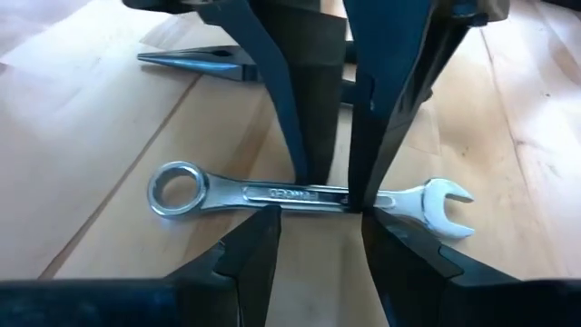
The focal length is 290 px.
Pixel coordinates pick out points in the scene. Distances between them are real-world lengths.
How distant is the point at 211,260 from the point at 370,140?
0.063 meters

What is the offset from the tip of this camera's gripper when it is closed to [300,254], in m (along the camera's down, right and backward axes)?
(0.014, -0.007, -0.002)

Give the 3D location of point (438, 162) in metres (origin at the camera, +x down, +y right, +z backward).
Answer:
(-0.002, 0.078, -0.157)

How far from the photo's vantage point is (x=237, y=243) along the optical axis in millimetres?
74

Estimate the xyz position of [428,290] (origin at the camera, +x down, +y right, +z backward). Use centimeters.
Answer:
(2.7, 2.9, -6.3)

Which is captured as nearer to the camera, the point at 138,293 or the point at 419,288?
the point at 138,293

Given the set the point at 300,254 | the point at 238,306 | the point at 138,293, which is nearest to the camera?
the point at 138,293

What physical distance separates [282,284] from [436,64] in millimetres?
89

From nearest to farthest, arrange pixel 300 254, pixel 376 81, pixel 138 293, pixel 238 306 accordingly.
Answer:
pixel 138 293 < pixel 238 306 < pixel 376 81 < pixel 300 254

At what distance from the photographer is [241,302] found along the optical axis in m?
0.061

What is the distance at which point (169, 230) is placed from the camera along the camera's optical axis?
113mm

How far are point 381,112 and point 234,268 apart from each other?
0.211 ft

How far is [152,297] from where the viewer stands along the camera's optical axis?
1.39 inches

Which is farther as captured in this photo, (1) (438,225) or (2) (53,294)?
(1) (438,225)

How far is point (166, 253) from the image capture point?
108 mm

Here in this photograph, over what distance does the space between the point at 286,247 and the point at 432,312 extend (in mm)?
60

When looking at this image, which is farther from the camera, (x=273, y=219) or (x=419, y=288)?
(x=273, y=219)

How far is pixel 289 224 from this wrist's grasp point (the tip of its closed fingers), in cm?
1.6

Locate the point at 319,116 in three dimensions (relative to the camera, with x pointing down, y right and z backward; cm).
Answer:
(-1.8, 1.0, -10.9)

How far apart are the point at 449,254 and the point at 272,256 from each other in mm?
50

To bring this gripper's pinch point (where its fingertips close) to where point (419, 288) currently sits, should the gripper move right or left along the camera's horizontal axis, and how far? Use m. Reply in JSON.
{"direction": "right", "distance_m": 0.019}

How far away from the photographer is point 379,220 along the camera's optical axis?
90 millimetres

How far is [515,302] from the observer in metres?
0.042

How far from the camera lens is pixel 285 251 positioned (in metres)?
0.112

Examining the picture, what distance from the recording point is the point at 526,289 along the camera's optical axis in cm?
4.0

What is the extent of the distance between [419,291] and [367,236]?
0.033 metres
